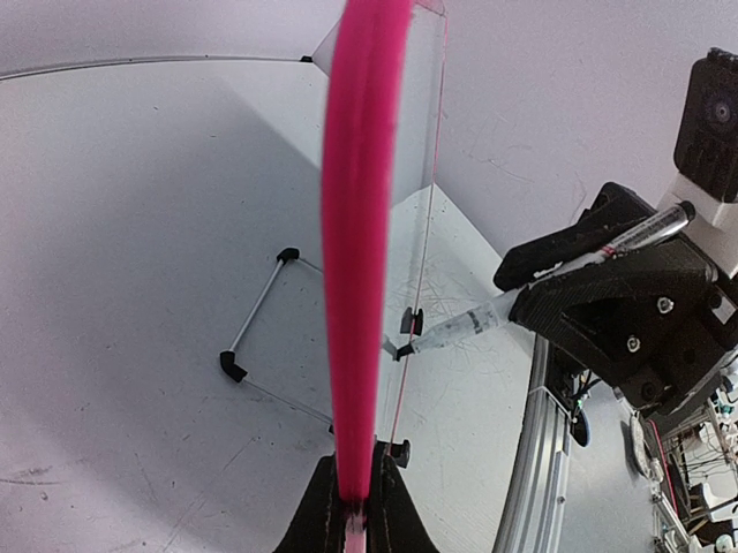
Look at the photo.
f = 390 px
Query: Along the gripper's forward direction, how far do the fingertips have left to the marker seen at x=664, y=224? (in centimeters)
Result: 5 cm
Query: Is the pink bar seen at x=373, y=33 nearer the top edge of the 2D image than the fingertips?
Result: yes
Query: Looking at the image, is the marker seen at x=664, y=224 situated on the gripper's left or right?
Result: right
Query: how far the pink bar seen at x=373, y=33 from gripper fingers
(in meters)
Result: 0.10 m
